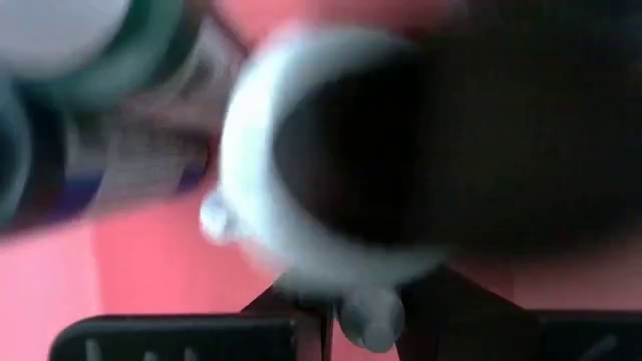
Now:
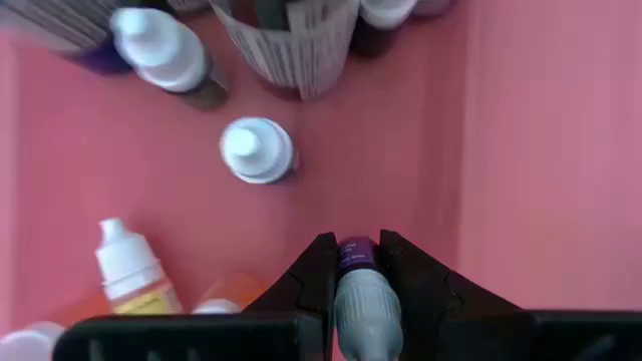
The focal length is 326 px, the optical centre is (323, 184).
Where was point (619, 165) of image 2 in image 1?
out of view
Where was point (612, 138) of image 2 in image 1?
out of view
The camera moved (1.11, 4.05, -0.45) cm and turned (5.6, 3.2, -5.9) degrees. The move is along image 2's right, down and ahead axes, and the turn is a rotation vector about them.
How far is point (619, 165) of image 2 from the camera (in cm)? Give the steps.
Match in image 1: out of view, so can't triangulate
Depth ≈ 13.3 cm
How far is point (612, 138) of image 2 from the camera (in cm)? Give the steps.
Match in image 1: out of view, so can't triangulate
Depth ≈ 13.3 cm
